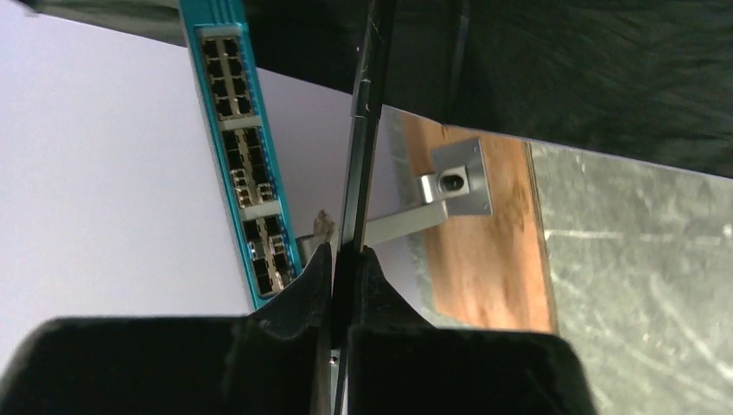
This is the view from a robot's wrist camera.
Quick one: depth of point x=315, y=290? In centimetres, please.
9.5
Estimate the true distance between point x=595, y=319 and point x=144, y=220. In centimetres, please.
56.2
Which sits closer to the camera, point x=397, y=151 or point x=144, y=220, in this frame?
point x=144, y=220
Estimate how far from the lens point x=470, y=284 is. In centimetres, please.
54.2
At what distance from the camera does point x=493, y=194 appear? In centimetres, please.
46.8
Now find how far point x=133, y=265 is from point x=397, y=151. In centimetres, please.
43.5
